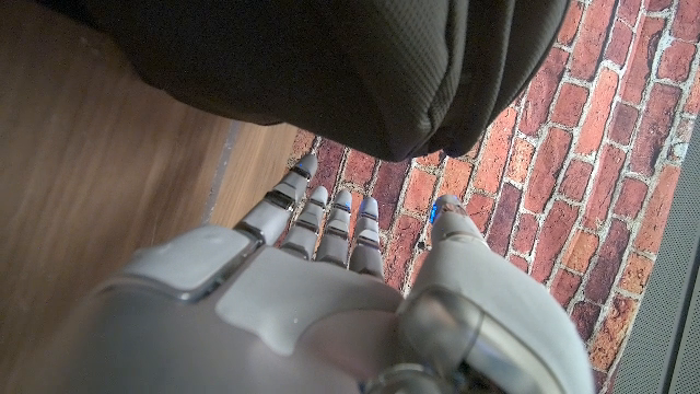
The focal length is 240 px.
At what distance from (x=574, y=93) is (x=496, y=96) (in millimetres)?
641

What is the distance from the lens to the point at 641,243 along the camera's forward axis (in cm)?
56.3

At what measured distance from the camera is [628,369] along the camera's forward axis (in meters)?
0.608

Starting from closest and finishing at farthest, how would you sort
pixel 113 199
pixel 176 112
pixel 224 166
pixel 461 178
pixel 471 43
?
1. pixel 471 43
2. pixel 113 199
3. pixel 176 112
4. pixel 224 166
5. pixel 461 178

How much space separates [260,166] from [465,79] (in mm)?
306

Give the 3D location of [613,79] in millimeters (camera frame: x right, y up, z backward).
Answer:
(580, 262, -546)

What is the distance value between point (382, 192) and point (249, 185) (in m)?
0.285

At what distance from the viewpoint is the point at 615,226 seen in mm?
561

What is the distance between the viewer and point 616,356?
589 mm

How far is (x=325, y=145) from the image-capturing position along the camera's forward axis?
514 mm

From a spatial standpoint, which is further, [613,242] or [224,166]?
[613,242]

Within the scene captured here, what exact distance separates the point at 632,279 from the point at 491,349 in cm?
82.5

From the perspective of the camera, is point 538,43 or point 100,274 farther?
point 100,274

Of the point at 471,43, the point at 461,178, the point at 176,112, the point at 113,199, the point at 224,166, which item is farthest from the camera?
the point at 461,178

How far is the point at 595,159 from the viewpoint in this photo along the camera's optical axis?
553 millimetres

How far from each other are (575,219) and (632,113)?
0.834 feet

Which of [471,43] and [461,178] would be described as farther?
[461,178]

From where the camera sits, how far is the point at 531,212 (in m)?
0.563

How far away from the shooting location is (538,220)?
22.24 inches

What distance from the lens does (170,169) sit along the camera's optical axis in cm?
17.3

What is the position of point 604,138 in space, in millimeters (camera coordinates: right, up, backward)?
(567, 141, -552)

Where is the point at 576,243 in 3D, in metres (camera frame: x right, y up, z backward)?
(0.519, -0.082, -0.567)

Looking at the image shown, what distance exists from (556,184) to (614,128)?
0.566ft
